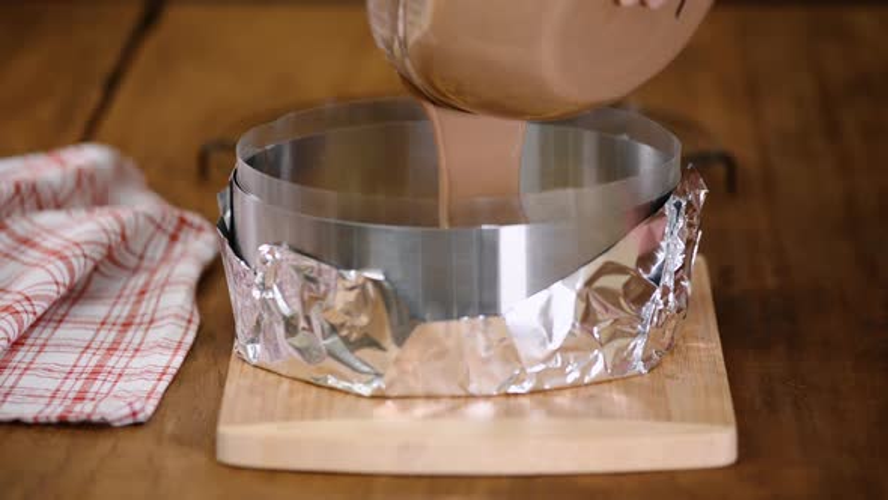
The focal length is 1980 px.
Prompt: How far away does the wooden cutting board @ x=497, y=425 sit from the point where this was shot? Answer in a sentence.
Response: The wooden cutting board @ x=497, y=425 sits 90.0 cm from the camera.

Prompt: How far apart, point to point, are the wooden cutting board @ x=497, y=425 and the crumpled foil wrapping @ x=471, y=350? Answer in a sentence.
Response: distance from the wooden cutting board @ x=497, y=425 to the crumpled foil wrapping @ x=471, y=350 is roughly 3.9 cm

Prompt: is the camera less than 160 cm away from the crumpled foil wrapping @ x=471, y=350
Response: Yes

